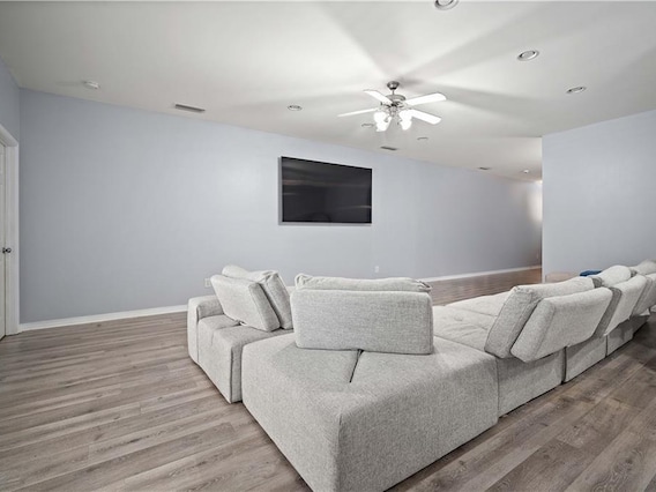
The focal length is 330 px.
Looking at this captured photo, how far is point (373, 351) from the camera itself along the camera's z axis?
5.78 ft

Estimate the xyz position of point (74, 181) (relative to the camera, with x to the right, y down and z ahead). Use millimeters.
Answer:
(-2982, -758, 4058)

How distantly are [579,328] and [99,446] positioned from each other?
2729mm

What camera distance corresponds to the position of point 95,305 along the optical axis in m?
4.17

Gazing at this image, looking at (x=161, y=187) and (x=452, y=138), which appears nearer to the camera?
(x=161, y=187)

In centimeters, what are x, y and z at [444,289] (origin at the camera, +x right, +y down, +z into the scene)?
(225, 83, 631)

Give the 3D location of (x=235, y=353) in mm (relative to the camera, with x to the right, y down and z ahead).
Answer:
(-571, 668, 2086)

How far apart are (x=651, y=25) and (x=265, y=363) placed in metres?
3.64

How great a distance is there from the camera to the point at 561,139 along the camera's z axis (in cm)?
506

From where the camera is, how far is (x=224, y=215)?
197 inches

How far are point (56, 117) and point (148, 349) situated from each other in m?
2.94

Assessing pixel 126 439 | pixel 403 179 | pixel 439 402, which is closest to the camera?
pixel 439 402

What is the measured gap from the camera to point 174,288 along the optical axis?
15.3 feet

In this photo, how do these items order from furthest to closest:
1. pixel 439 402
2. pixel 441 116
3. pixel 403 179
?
pixel 403 179
pixel 441 116
pixel 439 402

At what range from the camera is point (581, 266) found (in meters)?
4.98

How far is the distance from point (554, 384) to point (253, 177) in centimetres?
452

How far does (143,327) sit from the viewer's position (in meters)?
3.87

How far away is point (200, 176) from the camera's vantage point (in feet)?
15.7

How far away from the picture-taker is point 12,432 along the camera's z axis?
6.17 ft

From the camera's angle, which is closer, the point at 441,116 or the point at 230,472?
the point at 230,472

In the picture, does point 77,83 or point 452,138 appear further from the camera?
point 452,138

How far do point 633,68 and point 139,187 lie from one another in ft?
18.4

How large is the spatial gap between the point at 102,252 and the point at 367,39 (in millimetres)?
3880
